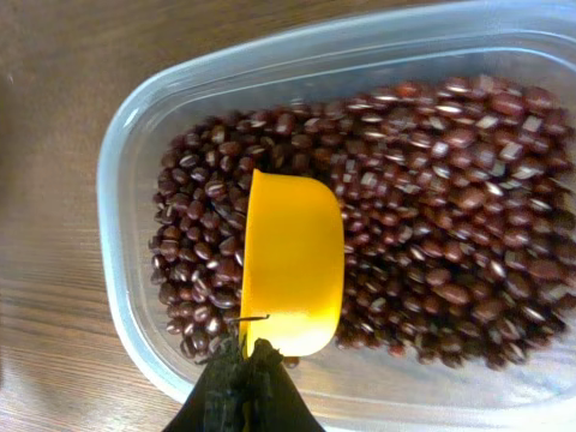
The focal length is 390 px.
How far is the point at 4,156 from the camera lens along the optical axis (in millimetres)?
243

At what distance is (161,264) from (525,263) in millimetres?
123

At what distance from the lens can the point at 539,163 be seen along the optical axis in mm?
124

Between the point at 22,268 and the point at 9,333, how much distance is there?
2.07 inches

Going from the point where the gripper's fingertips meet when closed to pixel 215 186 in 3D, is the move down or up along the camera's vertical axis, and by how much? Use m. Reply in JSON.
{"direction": "up", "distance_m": 0.046}

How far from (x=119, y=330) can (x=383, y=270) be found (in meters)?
0.098

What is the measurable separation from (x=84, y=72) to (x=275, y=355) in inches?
8.43

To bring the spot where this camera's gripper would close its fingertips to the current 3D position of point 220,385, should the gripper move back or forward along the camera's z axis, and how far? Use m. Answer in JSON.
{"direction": "back", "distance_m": 0.027}

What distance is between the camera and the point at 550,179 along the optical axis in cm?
12.5

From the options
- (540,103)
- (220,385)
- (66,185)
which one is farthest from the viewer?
(66,185)

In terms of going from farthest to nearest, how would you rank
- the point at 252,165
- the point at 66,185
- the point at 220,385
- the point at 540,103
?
the point at 66,185, the point at 252,165, the point at 540,103, the point at 220,385

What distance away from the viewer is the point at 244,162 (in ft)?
0.465

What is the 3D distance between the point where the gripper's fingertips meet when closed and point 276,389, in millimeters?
29

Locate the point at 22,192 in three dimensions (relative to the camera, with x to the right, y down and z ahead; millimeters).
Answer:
(-177, -16, 242)

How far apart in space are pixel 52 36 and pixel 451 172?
23.7cm

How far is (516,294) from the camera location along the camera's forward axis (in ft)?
0.419

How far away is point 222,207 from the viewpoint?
5.61 inches

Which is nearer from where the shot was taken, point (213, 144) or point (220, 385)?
point (220, 385)

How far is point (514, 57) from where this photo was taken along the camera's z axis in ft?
0.345

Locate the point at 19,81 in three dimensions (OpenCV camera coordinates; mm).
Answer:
(-173, -87, 233)

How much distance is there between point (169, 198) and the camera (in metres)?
0.147

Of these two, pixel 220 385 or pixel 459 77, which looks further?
pixel 459 77

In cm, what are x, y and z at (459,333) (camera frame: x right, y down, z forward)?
(5.6, 3.9, 13.5)

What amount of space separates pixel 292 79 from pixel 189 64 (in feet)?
0.106

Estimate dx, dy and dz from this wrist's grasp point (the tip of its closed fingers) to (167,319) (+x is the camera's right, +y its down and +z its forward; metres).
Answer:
(-0.037, 0.005, 0.051)

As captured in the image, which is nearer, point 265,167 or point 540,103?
point 540,103

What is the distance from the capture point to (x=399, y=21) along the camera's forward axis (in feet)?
0.330
